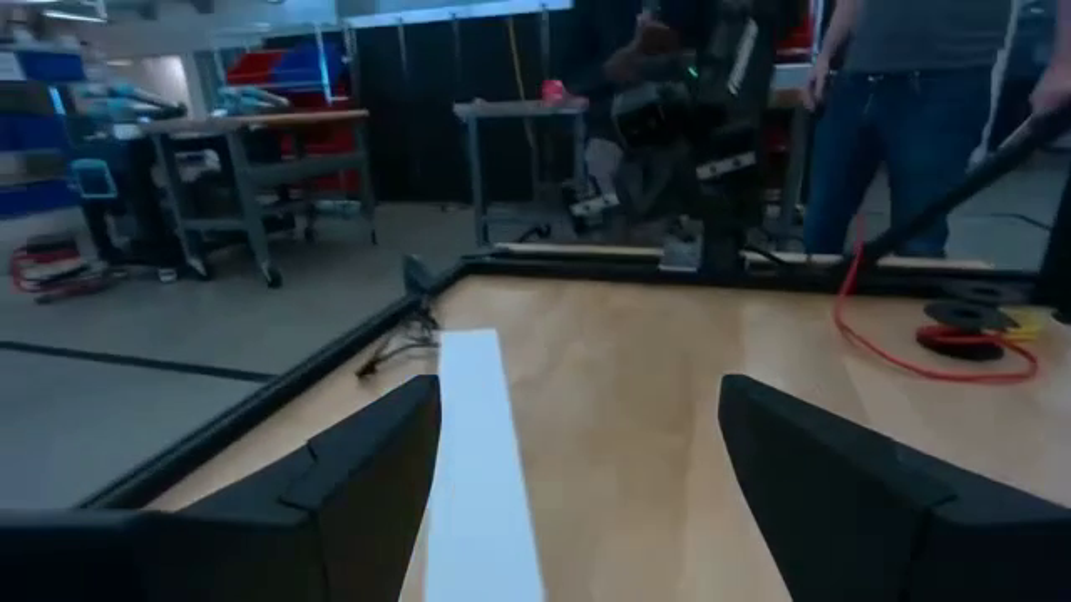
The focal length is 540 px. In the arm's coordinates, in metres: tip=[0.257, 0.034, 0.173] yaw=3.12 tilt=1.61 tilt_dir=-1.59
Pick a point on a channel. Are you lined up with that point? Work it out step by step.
Channel: pixel (477, 452)
Where the gripper would land if lowered straight down: below the image
Error right in the image ≈ -0.048 m
Error up in the image ≈ 0.167 m
Image right, in the arm's axes = (cos(yaw), sin(yaw)) = (cos(3.12), sin(3.12)) = (-1.000, 0.022)
Image up, in the arm's axes = (-sin(yaw), cos(yaw)) = (-0.022, -1.000)
Move = error right × image right + error up × image up = -0.048 × (-1.000, 0.022) + 0.167 × (-0.022, -1.000) = (0.044, -0.168) m
Goal = tip + move = (0.257, 0.034) + (0.044, -0.168) = (0.301, -0.134) m
Distance to move = √(0.044² + (-0.168)²) = 0.174 m
Lined up (within 0.02 m)? 0.174 ≥ 0.02, so no
